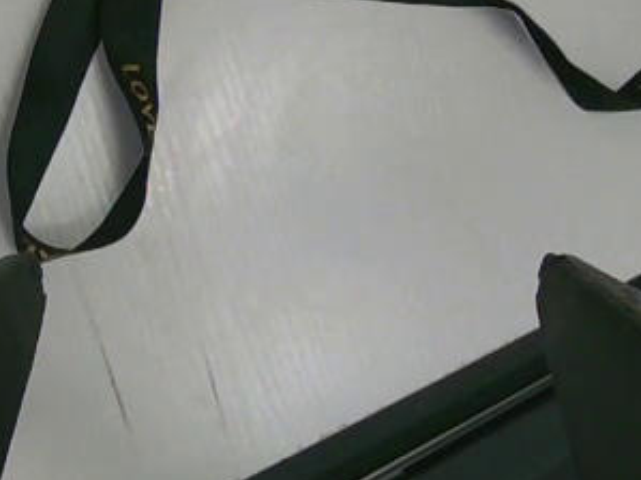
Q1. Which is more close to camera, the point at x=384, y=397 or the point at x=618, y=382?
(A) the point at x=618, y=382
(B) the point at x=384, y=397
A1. (A)

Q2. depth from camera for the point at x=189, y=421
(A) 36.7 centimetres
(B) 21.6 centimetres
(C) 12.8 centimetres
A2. (A)

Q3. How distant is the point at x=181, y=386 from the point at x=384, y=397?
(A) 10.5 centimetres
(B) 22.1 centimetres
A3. (A)

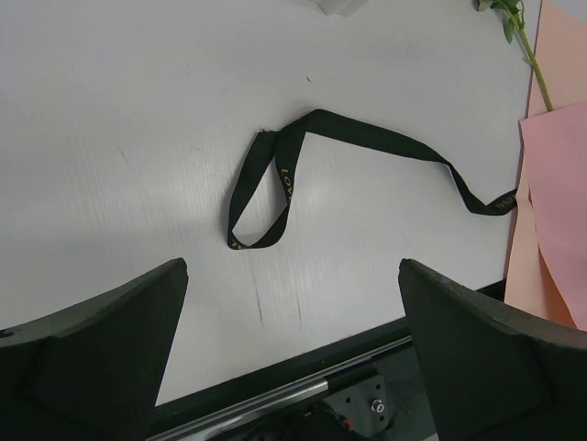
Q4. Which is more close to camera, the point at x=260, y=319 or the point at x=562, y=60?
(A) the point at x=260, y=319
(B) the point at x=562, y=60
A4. (A)

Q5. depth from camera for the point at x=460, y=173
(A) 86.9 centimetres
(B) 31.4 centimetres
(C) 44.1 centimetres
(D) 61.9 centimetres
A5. (C)

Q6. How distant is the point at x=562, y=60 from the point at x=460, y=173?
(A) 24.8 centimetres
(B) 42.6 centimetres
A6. (A)

